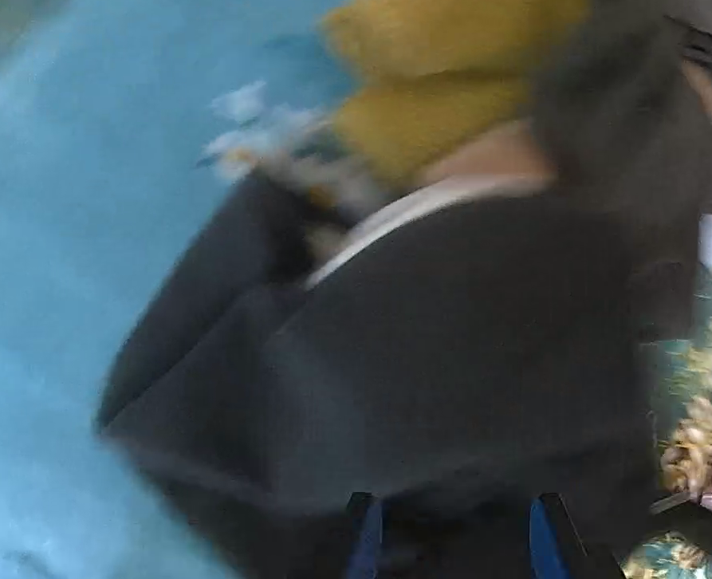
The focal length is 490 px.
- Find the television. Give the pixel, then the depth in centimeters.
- I can't find the television in this picture.
- what is distance of the point at (102, 64) to the camera
Reply in plain English.
- Estimated at 32.9 centimeters.
- Is there a yellow garment in view? (yes/no)
- Yes.
